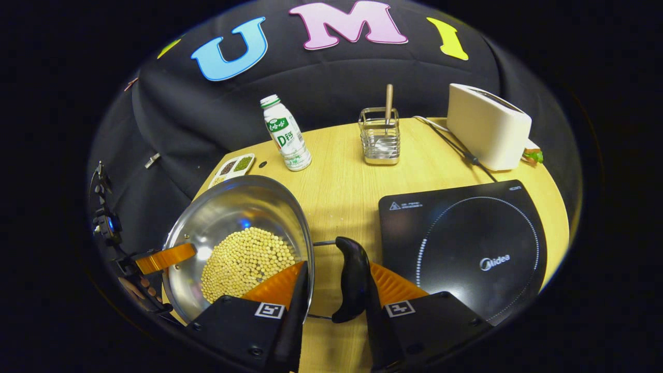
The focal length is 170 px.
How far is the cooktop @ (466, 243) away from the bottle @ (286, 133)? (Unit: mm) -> approximately 362 mm
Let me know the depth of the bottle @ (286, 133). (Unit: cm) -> approximately 30.9 cm
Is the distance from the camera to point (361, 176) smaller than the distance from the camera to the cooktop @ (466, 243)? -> no
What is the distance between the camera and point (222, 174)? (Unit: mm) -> approximately 460 mm
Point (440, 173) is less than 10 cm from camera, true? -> no
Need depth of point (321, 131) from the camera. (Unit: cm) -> approximately 50.0 cm
